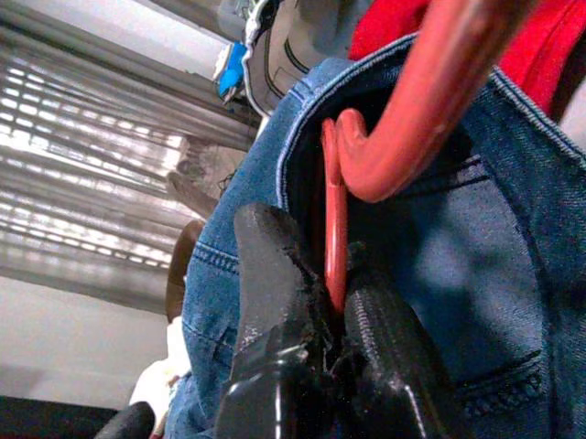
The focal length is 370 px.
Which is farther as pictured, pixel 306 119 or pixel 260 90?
pixel 260 90

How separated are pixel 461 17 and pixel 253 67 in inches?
12.44

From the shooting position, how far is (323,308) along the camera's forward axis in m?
0.064

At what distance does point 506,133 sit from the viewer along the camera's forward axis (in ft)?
0.370

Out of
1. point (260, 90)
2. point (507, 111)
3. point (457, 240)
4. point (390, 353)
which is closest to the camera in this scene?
point (390, 353)

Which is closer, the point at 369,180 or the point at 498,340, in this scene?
the point at 369,180

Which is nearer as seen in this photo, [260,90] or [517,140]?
[517,140]

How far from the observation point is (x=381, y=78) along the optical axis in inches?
4.20

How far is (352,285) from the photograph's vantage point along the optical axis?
71 mm

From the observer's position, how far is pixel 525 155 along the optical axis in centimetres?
11.3

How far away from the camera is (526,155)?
0.113 m

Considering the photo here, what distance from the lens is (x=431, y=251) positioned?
0.485ft

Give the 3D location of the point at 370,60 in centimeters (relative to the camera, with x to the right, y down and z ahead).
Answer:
(2.2, -4.5, 10.7)

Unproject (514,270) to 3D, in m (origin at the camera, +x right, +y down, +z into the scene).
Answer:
(0.078, 0.019, 0.130)

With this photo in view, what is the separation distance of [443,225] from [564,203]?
1.65 inches

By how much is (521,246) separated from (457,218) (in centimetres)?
2.4

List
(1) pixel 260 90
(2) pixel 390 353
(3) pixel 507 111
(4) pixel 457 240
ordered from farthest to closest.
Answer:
(1) pixel 260 90
(4) pixel 457 240
(3) pixel 507 111
(2) pixel 390 353

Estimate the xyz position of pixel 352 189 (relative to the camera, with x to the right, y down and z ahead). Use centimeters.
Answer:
(1.0, -0.4, 6.2)

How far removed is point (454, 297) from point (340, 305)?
9.2cm

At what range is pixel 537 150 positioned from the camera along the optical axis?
0.359 feet

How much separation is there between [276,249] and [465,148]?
0.322 feet

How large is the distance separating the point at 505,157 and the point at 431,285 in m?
0.057

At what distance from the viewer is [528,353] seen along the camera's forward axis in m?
0.124
